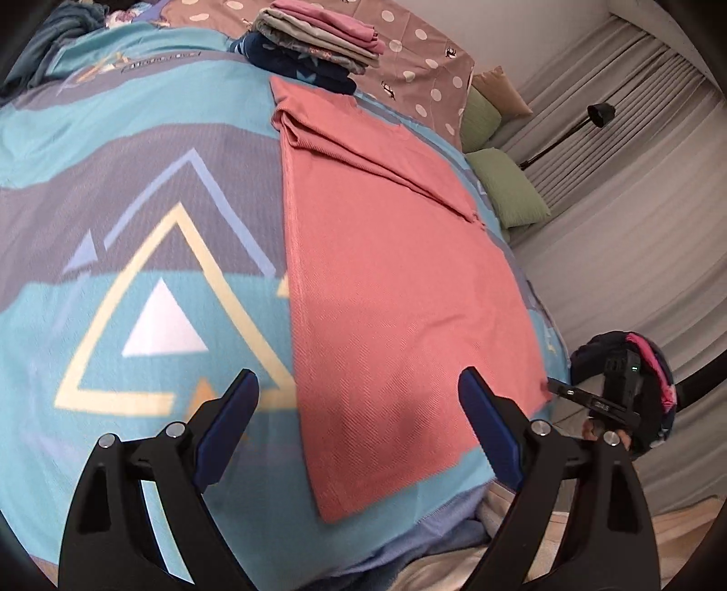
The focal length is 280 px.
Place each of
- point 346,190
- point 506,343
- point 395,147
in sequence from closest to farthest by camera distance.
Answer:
point 346,190 → point 506,343 → point 395,147

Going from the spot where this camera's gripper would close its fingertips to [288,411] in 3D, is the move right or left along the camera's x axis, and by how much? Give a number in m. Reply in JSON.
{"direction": "left", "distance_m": 0.033}

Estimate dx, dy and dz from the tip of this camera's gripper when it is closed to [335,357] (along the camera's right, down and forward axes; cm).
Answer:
(-1.3, -0.2, 1.7)

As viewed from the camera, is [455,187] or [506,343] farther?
[455,187]

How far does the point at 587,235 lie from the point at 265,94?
144.8 cm

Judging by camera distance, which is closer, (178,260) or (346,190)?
(178,260)

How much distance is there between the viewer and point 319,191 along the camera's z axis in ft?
0.665

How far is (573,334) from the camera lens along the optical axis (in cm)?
107.9

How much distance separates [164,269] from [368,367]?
12.2 centimetres

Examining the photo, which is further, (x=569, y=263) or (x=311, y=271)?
(x=569, y=263)

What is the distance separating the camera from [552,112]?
107.9 cm

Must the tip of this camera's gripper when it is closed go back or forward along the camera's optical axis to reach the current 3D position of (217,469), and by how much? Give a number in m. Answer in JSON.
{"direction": "back", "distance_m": 0.066}

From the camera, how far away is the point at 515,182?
44.66 inches

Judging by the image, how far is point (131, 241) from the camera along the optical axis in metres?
0.106

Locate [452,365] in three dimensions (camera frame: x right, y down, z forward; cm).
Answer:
(6.8, 5.1, 19.6)

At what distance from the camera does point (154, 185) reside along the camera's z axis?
12.4 centimetres

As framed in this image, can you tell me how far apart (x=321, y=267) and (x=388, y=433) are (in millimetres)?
105

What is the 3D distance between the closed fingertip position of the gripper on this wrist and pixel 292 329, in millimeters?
40

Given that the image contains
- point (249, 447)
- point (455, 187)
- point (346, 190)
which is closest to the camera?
point (249, 447)

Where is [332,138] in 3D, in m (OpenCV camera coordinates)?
(-0.027, -0.150, 0.236)

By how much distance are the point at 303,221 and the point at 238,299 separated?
74mm

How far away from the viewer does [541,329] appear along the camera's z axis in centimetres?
38.8

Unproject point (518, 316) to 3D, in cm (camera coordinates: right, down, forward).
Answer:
(20.7, 2.6, 32.4)

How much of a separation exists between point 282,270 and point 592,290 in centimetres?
143.8

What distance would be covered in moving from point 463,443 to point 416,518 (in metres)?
0.064

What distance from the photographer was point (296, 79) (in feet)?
1.110

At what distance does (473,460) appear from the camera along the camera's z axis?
0.177 meters
